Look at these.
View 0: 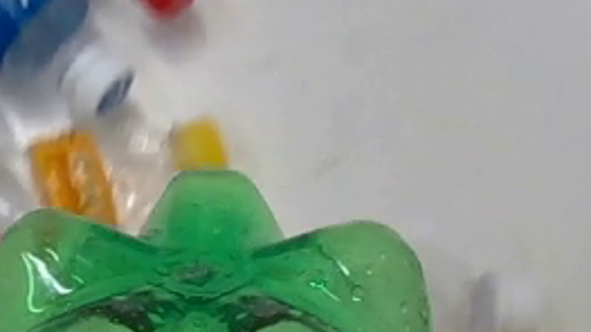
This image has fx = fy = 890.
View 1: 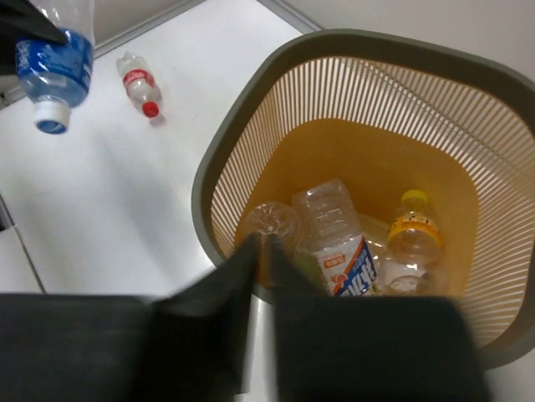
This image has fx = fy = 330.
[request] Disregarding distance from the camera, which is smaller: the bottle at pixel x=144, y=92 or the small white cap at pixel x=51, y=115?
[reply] small white cap
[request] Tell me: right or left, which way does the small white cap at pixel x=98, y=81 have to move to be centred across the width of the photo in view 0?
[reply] right
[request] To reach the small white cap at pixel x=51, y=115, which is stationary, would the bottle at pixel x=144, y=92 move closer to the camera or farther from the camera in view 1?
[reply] closer
